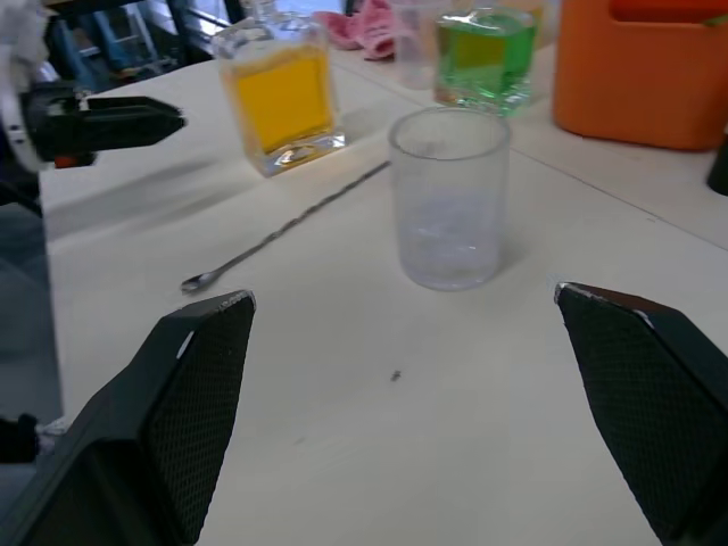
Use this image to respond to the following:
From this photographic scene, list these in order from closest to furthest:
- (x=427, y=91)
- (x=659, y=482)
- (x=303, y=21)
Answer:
(x=659, y=482) < (x=303, y=21) < (x=427, y=91)

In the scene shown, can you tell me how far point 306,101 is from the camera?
0.41 meters

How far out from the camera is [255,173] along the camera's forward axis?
428mm

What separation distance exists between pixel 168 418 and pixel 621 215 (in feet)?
1.14

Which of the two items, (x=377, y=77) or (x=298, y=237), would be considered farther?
(x=377, y=77)

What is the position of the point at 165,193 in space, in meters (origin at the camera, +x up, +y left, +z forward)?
(0.069, 0.186, 0.413)

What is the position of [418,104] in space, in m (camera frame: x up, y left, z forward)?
(0.188, -0.061, 0.510)

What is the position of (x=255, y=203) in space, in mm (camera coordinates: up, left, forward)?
(57, 96, 390)

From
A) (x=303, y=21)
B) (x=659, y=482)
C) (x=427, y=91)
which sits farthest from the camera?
(x=427, y=91)

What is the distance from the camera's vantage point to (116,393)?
6.0 cm

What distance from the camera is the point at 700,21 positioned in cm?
31.2

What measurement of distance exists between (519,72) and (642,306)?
0.44 metres

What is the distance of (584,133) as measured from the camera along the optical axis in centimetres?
41.1

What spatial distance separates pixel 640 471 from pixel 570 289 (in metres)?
0.04

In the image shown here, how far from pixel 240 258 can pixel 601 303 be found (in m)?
0.28

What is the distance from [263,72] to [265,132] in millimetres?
51

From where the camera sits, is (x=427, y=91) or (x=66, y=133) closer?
(x=66, y=133)

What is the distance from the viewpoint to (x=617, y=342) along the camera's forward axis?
80 millimetres

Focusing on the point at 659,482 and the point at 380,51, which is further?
the point at 380,51

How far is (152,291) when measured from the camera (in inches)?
12.33

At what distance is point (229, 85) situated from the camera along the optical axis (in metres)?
0.38

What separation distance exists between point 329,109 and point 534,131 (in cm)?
20.2

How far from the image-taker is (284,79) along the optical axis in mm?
386
